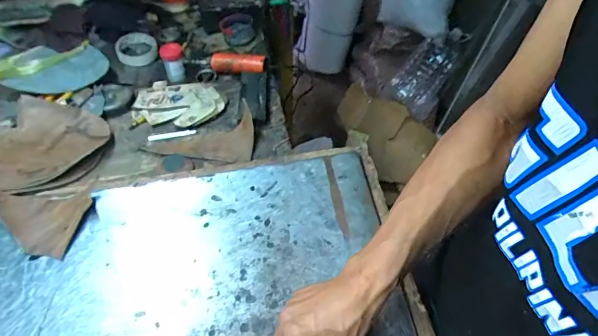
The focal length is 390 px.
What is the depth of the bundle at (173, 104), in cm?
73.3
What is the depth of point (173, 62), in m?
0.794
